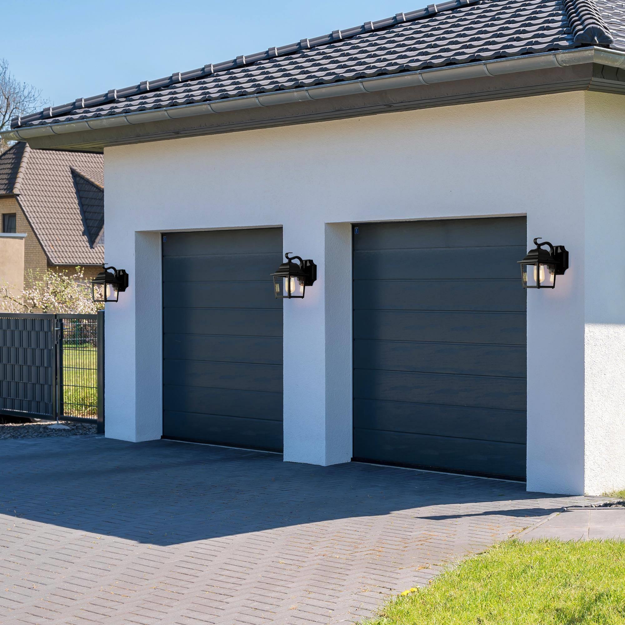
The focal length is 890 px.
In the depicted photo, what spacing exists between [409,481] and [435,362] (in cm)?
122

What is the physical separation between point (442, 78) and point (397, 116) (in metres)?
1.02

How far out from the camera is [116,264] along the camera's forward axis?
11.1 m

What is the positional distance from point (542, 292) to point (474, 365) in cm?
113

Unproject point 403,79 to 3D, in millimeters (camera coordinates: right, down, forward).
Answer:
(804, -2049, 7852)

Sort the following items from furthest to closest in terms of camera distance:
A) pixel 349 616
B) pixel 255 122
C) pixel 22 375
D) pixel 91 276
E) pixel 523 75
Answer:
1. pixel 91 276
2. pixel 22 375
3. pixel 255 122
4. pixel 523 75
5. pixel 349 616

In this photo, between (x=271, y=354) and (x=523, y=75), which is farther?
(x=271, y=354)

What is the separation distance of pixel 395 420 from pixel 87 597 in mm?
4488

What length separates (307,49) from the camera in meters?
10.6

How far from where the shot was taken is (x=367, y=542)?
6.25 meters

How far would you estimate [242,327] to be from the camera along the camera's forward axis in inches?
404

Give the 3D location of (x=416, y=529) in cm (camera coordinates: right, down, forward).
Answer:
(77, 160, 657)

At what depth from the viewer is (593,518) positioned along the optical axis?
6688 mm

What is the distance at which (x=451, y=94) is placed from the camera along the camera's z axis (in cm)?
787

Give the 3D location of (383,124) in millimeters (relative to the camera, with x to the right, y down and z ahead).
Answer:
(697, -1835, 8711)

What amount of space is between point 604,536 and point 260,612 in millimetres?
2582

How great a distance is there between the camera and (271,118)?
914 centimetres

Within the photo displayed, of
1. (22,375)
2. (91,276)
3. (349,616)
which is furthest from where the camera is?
(91,276)

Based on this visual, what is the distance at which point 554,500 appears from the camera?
741 cm

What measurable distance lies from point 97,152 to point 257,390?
3.97 m

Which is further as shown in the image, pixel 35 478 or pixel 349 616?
pixel 35 478

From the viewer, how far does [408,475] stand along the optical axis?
28.4 feet

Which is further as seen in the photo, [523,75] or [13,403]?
[13,403]
